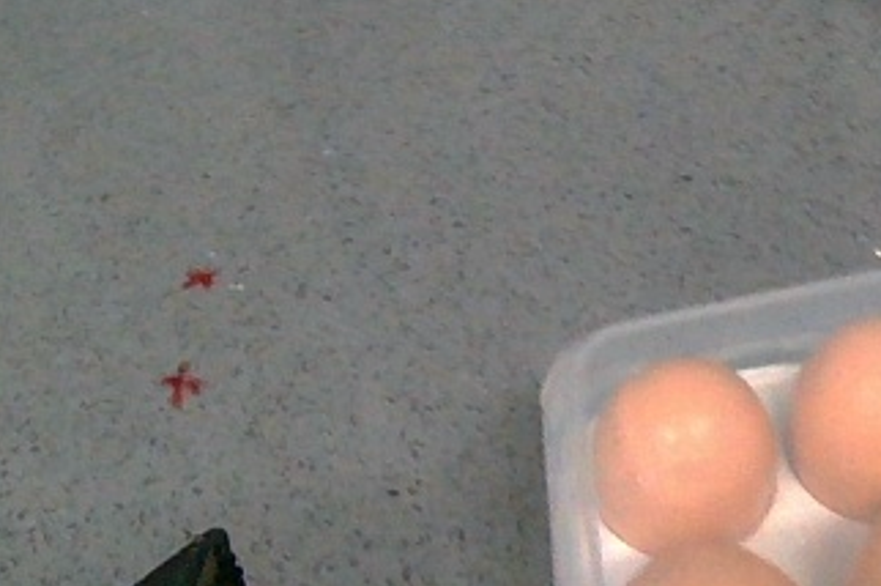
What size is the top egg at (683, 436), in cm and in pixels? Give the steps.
Real size ≈ 4.0 cm
Edges: (673, 360), (698, 547)
Apparent size = √((698 - 673)² + (547 - 360)²) = 189 px
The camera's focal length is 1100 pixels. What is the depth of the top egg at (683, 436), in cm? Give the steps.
Depth = focal length · real size / apparent size = 1100 · 4.0 / 189 = 23.3 cm
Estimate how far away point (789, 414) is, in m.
0.234
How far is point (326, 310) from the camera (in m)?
0.349
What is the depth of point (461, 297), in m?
0.343
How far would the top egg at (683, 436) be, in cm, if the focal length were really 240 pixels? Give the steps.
Depth = focal length · real size / apparent size = 240 · 4.0 / 189 = 5.1 cm
